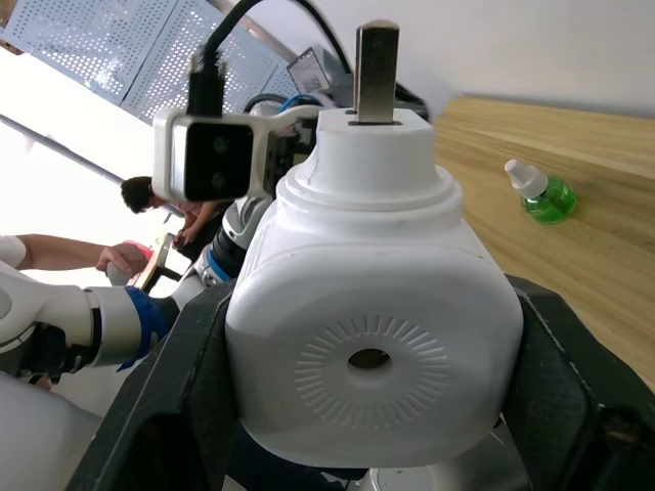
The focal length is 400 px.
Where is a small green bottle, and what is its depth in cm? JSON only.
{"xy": [549, 199], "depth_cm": 39.5}
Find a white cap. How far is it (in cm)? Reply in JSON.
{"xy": [528, 179], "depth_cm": 38.3}
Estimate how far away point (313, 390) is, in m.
0.079
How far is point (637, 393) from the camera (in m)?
0.059
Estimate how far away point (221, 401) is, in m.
0.073
